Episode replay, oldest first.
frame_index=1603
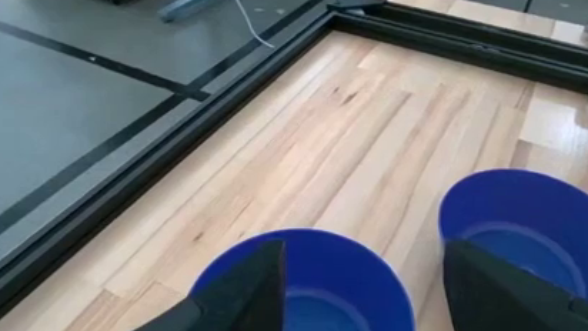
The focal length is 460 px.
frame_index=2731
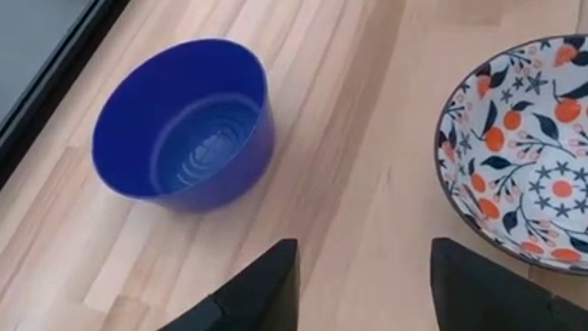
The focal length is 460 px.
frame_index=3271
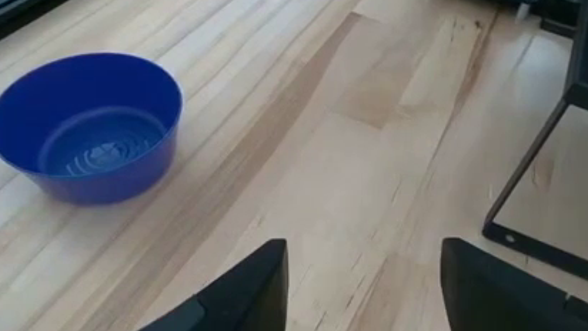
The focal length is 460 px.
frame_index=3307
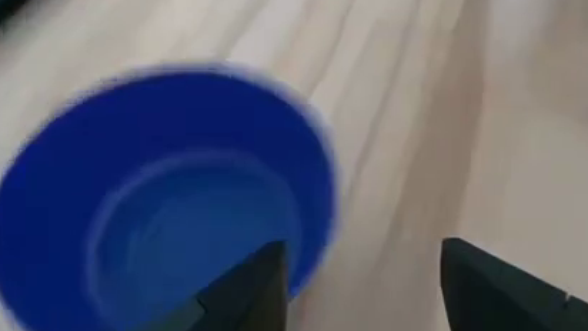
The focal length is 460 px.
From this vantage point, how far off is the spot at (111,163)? About 21 cm.
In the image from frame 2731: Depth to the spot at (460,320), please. It's roughly 8 cm from the lens.
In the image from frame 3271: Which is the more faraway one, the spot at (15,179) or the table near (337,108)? Probably the table near (337,108).
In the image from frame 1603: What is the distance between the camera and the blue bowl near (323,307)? Somewhere near 29 cm.
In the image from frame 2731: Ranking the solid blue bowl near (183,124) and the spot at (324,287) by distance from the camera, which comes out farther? I'd go with the solid blue bowl near (183,124).
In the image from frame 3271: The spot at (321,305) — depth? The camera is 28 cm from the spot at (321,305).
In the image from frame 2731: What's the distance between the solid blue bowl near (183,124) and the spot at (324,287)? It comes to 17 cm.
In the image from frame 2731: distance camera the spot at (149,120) It's 34 cm away.
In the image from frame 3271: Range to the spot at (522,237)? It's roughly 31 cm from the lens.
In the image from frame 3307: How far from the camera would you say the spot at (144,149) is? Maybe 21 cm.
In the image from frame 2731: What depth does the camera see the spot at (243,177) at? Depth: 28 cm.
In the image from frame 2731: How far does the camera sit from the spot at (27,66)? Roughly 214 cm from the viewpoint.
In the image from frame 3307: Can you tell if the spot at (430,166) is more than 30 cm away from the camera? no
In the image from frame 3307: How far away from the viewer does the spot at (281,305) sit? I'd say 9 cm.
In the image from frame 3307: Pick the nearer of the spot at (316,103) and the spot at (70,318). It looks like the spot at (70,318) is nearer.
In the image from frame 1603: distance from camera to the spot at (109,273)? Approximately 31 cm.
